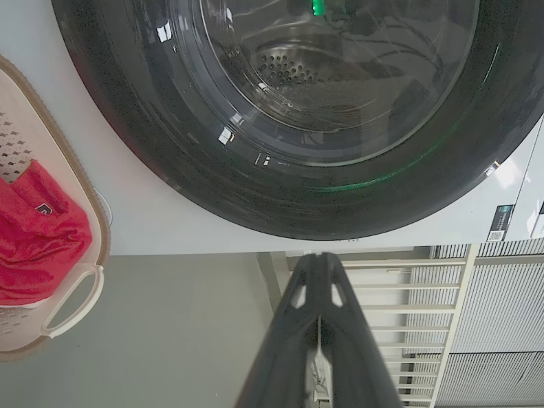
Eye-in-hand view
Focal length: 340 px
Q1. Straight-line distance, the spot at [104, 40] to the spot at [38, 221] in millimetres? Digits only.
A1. 251

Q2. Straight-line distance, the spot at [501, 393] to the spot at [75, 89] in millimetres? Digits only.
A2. 3284

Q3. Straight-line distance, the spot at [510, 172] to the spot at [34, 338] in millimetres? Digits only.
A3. 640

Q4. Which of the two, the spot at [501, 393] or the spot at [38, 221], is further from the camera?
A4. spot at [501, 393]

